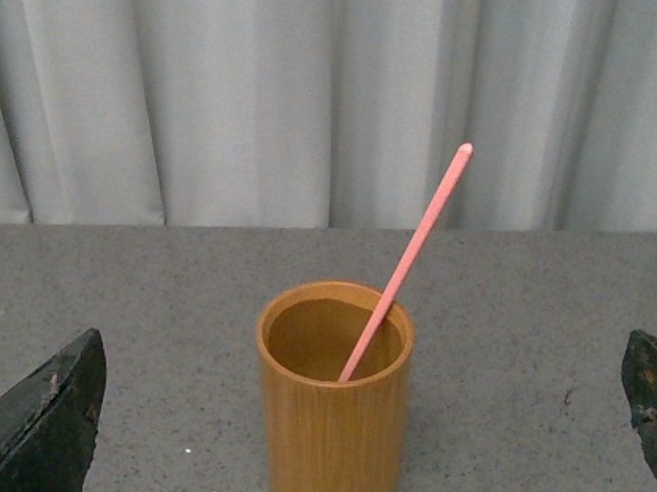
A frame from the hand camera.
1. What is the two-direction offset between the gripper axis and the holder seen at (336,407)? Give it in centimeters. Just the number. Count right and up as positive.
(0.9, -16.8)
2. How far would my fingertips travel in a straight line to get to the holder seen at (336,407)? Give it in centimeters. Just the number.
21.9
